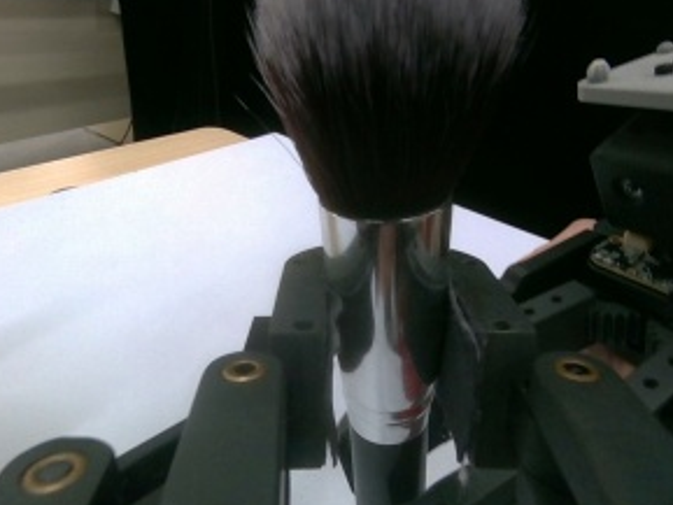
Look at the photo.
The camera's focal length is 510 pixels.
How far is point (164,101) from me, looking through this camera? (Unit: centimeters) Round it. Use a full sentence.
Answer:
Point (164,101) appears at a camera distance of 138cm.
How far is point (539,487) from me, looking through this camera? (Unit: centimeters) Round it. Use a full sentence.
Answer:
Point (539,487) appears at a camera distance of 7cm.
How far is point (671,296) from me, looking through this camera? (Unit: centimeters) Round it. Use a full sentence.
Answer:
Point (671,296) appears at a camera distance of 14cm.
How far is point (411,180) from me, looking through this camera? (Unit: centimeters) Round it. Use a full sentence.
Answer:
Point (411,180) appears at a camera distance of 7cm.
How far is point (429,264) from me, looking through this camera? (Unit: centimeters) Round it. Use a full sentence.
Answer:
Point (429,264) appears at a camera distance of 8cm.
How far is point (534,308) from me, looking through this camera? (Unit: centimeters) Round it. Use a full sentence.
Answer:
Point (534,308) appears at a camera distance of 16cm.
